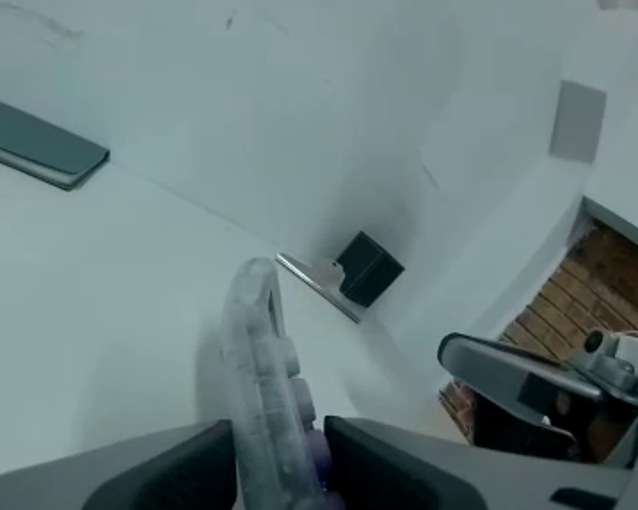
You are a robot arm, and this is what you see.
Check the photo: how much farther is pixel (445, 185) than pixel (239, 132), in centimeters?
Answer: Roughly 24.7 centimeters.
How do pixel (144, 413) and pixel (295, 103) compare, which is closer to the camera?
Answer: Pixel (144, 413).
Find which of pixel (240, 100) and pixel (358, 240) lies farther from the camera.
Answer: Pixel (358, 240).
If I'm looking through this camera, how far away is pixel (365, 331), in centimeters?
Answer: Roughly 49.0 centimeters.
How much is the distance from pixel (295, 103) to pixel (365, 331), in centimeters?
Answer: Roughly 42.1 centimeters.
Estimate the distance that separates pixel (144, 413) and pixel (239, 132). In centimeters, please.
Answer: Roughly 41.9 centimeters.
